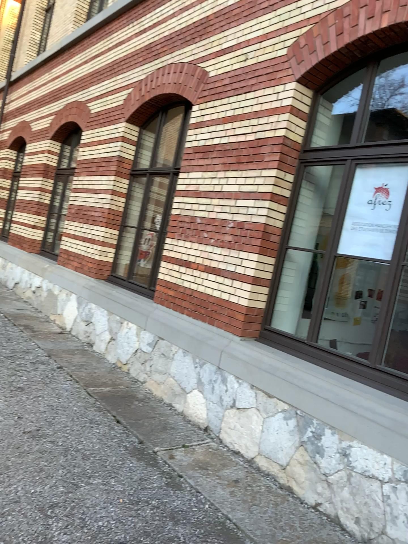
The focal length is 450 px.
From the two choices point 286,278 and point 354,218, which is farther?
point 286,278

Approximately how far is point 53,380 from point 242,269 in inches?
89.4

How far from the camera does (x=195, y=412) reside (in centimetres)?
420

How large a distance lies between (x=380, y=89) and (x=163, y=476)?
369 cm

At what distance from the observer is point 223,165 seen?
4.56 meters

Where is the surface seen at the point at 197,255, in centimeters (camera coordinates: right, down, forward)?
(-6, -12, 469)

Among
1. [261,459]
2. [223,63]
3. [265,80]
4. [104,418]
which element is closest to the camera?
[261,459]

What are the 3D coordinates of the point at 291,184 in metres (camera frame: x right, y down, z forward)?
(0.80, -0.74, 4.11)

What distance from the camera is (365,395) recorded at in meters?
3.03

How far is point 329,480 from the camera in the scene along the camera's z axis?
304 centimetres

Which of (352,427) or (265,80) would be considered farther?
(265,80)

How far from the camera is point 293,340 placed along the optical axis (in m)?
3.95

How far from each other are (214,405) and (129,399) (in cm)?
94

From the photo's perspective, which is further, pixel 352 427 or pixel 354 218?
pixel 354 218

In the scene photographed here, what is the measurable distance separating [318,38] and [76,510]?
3.96m

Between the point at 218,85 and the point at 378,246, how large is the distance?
2.52m

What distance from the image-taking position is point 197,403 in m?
4.20

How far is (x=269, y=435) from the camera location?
11.4 ft

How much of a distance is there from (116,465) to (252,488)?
98 centimetres

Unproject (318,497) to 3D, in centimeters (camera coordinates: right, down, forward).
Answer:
(79, 159, 309)

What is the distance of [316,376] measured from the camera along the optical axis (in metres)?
3.35

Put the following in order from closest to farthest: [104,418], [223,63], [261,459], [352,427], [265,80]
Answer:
1. [352,427]
2. [261,459]
3. [104,418]
4. [265,80]
5. [223,63]

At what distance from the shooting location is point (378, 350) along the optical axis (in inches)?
131
